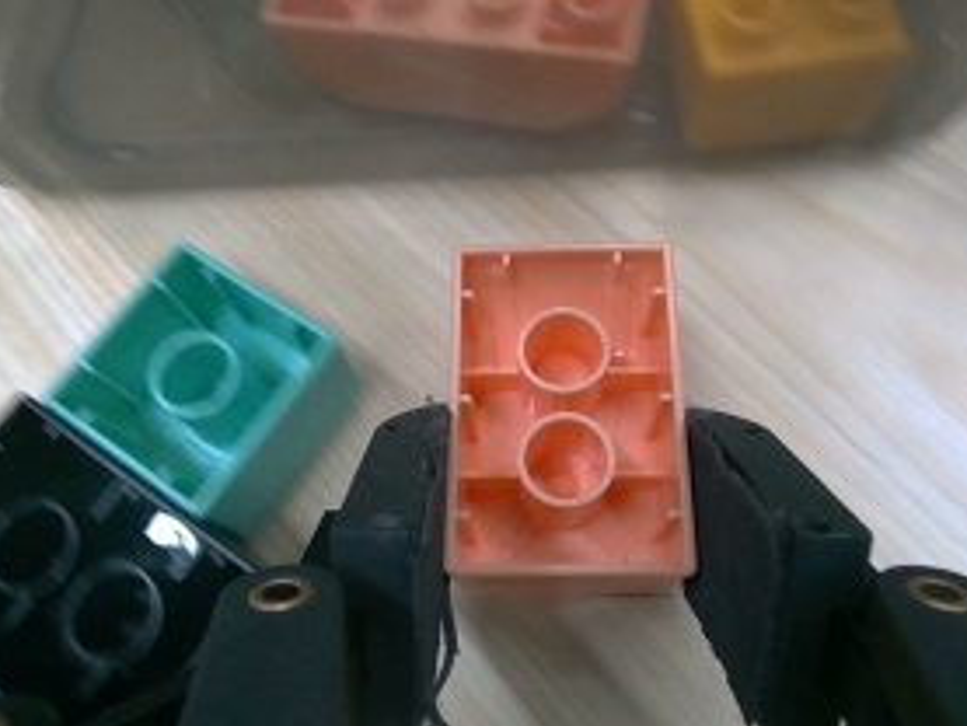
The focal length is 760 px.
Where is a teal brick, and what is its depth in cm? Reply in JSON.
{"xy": [204, 392], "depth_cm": 11.7}
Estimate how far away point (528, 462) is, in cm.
9.2
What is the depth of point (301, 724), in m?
0.053
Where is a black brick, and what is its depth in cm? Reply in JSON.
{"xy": [54, 563], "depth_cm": 10.3}
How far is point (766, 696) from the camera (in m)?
0.073
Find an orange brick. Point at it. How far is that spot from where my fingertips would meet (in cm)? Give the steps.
Where the fingertips would meet: at (561, 463), depth ≈ 11.2 cm
Orange brick: at (567, 350), depth ≈ 10.2 cm
Forward = object depth - fingertip depth = 10.2 - 11.2 = -1.0 cm
Right of the fingertips ≈ 0.0 cm
Down from the fingertips ≈ -1.6 cm
Total distance = √(forward² + right² + down²) = √((-1.0)² + 0.0² + (-1.6)²) = 1.9 cm
